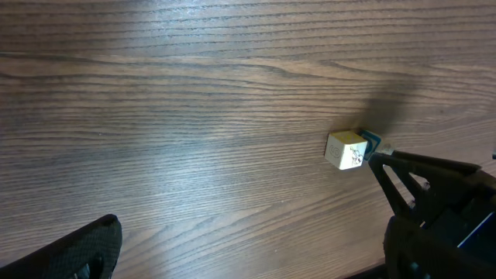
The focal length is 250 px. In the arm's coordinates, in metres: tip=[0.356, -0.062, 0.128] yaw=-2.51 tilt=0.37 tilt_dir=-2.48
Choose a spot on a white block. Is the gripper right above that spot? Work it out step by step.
White block: pixel (346, 144)
Where the gripper would land: (188, 113)
Offset right in the image: about 0.150 m
Offset up in the image: about -0.042 m
Image right, in the arm's axes = (cos(yaw), sin(yaw)) = (cos(-2.51), sin(-2.51)) = (-0.807, -0.590)
Image up, in the arm's axes = (-sin(yaw), cos(yaw)) = (0.590, -0.807)
Move = offset right * image right + offset up * image up = 0.150 * (-0.807, -0.590) + (-0.042) * (0.590, -0.807) = (-0.146, -0.055) m
Target = tip + move = (0.356, -0.062) + (-0.146, -0.055) = (0.210, -0.117) m
Distance to move = sqrt((-0.146)^2 + (-0.055)^2) = 0.156 m
Lined up (within 0.02 m)? 0.156 >= 0.02, so no
